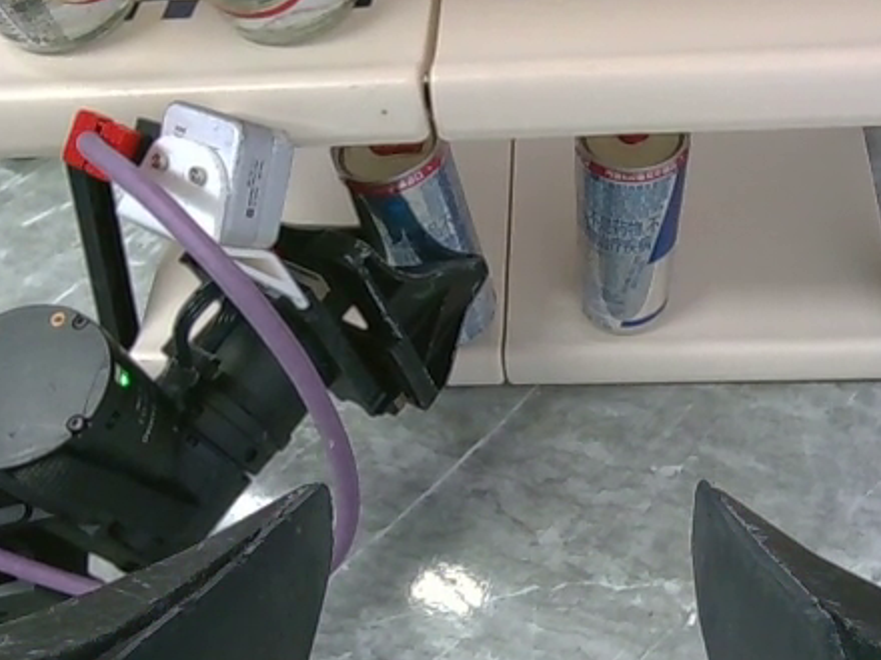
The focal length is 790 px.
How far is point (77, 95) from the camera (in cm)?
28.9
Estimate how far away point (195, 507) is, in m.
0.296
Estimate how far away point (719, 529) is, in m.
0.124
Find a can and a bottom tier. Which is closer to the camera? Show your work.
Can: pixel (629, 175), depth ~ 35.3 cm
Bottom tier: pixel (781, 271), depth ~ 46.9 cm
Comparison: 35.3 < 46.9
Answer: can
